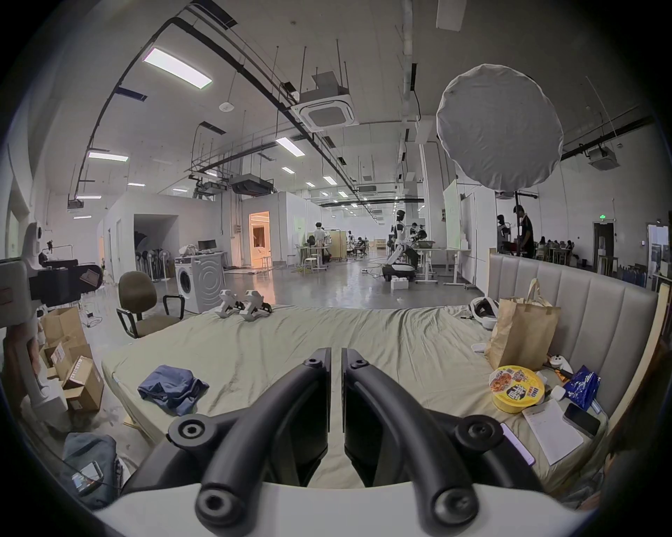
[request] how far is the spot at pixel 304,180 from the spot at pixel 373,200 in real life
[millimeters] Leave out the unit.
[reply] 2990
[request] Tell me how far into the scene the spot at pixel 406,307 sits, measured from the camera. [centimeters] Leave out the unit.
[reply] 262.7
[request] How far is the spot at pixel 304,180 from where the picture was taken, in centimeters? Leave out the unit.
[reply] 769.1
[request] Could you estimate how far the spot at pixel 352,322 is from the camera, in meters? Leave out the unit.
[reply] 1.066
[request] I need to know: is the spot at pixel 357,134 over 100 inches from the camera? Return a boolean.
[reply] True
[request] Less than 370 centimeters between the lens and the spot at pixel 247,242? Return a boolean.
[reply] False
